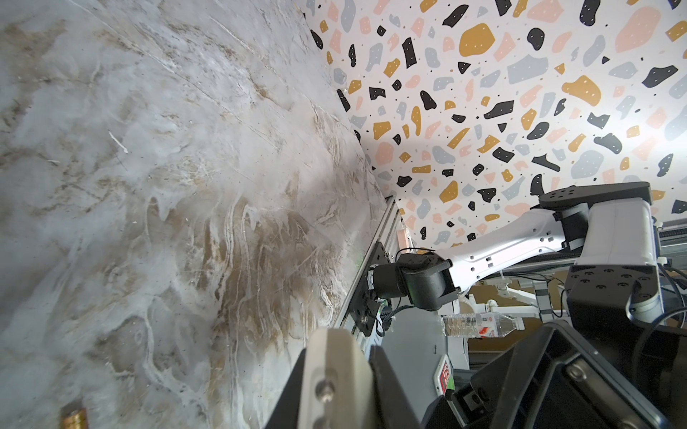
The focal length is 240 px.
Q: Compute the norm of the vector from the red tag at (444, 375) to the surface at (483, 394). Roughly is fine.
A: I get 0.68 m.
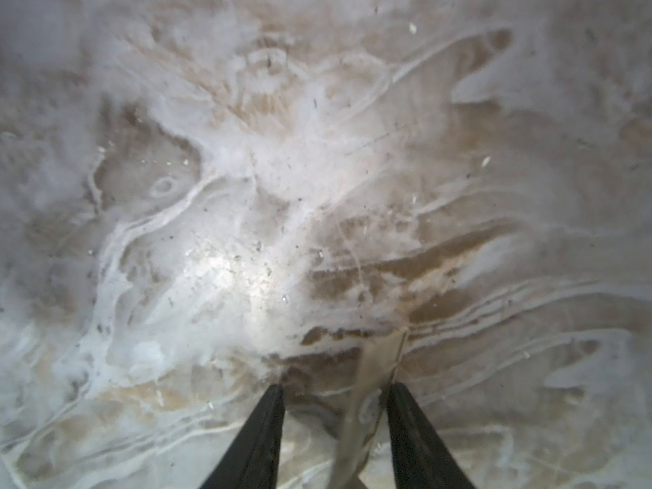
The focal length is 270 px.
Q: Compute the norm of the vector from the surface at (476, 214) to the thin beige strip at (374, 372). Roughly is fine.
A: I get 0.06 m.
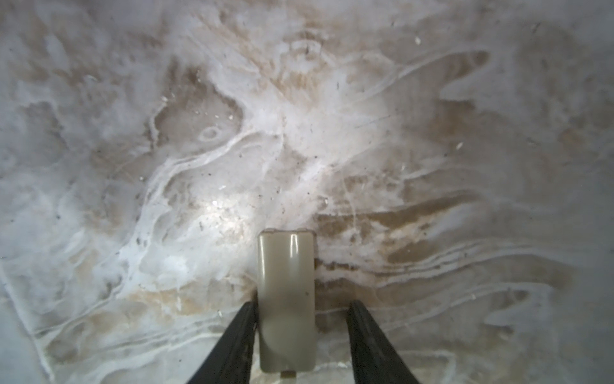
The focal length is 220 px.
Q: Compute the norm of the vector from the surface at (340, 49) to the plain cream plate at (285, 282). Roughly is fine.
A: I get 0.09 m.
